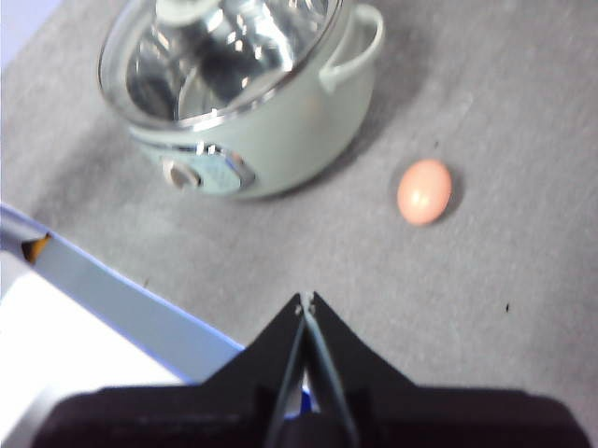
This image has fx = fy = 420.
If this image were spun half a turn, would the gripper appear right of the lid? Return JSON.
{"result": "no"}
Approaching the lid to sweep it over to the egg near (426, 184): come at it from the right or left, in camera terms? Return JSON.
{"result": "left"}
Which edge of the image, right or left, is the egg near (426, 184) closer to than the gripper is? Return JSON.
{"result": "right"}
If the screen darkens row by row starting at the top, which of the egg near (426, 184) or the lid goes dark first? Return JSON.
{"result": "the lid"}
